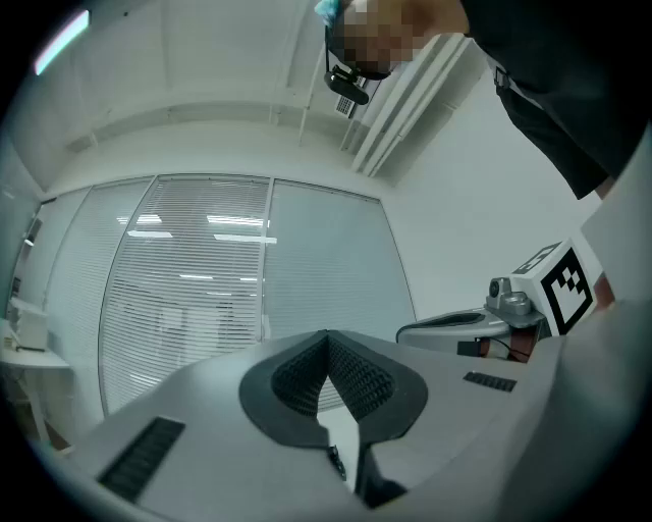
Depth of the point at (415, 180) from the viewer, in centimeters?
Around 123.7 centimeters.
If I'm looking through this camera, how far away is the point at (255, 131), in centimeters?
Maybe 135.0 centimeters.
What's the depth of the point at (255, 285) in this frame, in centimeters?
It's roughly 81.0 centimeters from the lens.
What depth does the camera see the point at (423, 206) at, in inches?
The point at (423, 206) sits about 45.0 inches away.
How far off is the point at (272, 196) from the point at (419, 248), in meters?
Roughly 1.235 meters.
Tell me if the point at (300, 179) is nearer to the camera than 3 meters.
yes
